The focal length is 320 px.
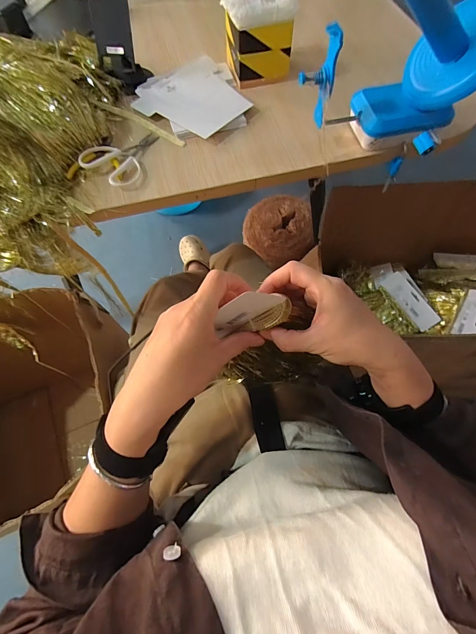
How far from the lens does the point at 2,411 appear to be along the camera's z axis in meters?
0.99

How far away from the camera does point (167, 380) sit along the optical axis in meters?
0.26

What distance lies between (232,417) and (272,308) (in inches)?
6.10

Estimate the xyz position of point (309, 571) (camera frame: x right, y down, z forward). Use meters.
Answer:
(0.045, 0.161, 0.199)

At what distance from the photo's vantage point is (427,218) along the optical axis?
31.75 inches

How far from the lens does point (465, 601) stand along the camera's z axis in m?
0.17

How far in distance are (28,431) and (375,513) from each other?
1.18 m

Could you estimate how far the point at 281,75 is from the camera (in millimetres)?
616

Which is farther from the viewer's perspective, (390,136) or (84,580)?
(390,136)

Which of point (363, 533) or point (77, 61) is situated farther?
point (77, 61)

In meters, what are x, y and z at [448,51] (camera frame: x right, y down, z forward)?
(0.298, -0.377, 0.446)

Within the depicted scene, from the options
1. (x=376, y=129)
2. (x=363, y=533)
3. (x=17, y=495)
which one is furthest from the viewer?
(x=17, y=495)

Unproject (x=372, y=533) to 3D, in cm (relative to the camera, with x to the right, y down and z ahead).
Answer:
(9.1, 14.6, 21.2)

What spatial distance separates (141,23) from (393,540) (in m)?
1.06

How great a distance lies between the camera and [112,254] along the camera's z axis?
129.1 centimetres

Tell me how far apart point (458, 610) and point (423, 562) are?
0.93 inches

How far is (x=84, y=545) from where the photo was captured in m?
0.26

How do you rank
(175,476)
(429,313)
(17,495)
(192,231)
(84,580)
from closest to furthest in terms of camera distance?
1. (84,580)
2. (175,476)
3. (429,313)
4. (17,495)
5. (192,231)

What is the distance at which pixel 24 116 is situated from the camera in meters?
0.48

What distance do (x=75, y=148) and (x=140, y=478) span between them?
510 millimetres

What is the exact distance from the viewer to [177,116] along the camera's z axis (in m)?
0.58

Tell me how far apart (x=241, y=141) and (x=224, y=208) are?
3.029 feet

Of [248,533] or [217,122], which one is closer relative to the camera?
[248,533]
